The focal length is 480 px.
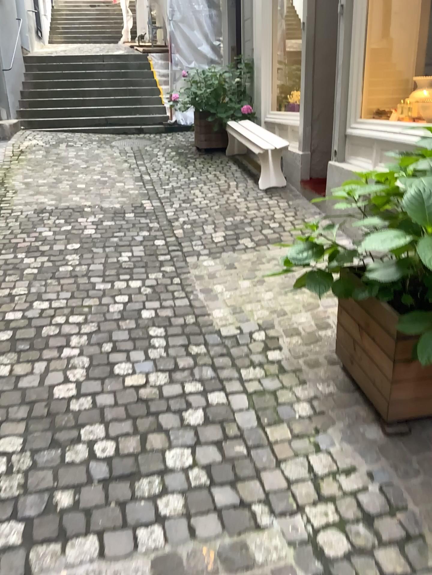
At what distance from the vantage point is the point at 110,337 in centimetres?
264

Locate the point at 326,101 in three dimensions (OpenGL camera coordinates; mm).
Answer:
(909, 1474, -3938)

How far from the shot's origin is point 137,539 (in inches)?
62.1

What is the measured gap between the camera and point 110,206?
4.55 meters

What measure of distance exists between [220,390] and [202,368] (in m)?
0.20

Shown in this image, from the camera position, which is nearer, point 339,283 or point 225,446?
point 225,446

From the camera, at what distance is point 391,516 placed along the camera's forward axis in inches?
64.5

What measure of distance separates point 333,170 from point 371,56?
888mm

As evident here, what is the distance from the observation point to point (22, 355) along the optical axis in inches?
96.5

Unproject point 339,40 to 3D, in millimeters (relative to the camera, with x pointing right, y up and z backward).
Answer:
(966, 1868, -3732)

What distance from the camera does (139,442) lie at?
1944 millimetres

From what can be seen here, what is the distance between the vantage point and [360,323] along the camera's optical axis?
6.68 feet

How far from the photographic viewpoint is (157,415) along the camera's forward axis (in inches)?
82.5

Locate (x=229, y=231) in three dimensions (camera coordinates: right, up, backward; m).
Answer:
(0.12, 0.42, -4.05)

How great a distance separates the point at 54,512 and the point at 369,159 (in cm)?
306

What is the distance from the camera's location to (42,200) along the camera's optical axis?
467cm

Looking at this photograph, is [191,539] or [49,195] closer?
[191,539]

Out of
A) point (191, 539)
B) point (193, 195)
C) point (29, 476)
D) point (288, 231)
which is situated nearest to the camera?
point (191, 539)

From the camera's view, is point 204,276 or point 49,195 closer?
point 204,276

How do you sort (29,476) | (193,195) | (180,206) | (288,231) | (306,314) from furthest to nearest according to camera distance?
(193,195), (180,206), (288,231), (306,314), (29,476)

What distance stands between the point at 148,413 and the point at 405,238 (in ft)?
4.27

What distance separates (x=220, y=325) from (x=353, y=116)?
2133 mm

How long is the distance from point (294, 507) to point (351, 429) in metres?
0.45
